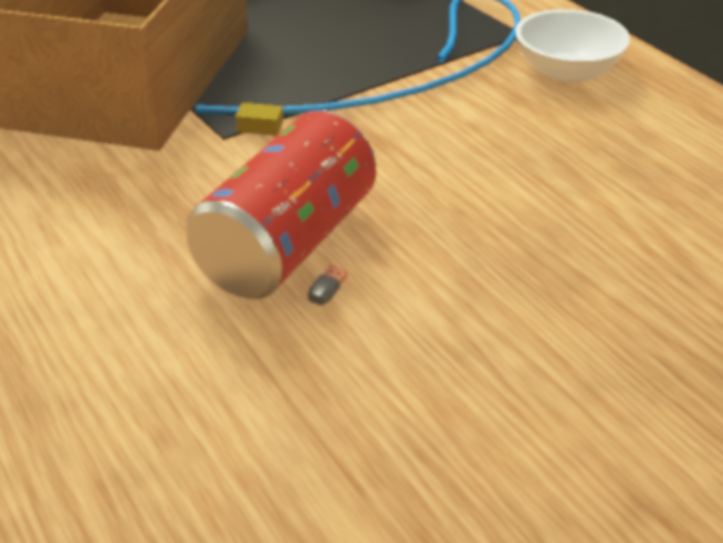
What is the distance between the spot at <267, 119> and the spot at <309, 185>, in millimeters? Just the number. 154
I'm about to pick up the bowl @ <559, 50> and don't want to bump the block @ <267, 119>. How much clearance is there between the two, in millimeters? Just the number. 195
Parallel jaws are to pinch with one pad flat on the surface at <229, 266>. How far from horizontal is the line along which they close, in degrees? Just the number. 0
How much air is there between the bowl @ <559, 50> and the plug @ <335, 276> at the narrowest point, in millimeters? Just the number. 273
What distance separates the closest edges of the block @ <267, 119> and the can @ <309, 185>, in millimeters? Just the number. 62
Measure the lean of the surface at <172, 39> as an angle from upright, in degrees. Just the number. 0
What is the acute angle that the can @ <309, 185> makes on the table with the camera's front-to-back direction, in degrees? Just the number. 29
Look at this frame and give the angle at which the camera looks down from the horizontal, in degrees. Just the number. 39
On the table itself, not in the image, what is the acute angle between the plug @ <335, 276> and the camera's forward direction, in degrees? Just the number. 26
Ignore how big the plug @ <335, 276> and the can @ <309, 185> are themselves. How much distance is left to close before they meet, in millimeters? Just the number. 13
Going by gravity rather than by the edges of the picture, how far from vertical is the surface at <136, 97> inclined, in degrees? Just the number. 0
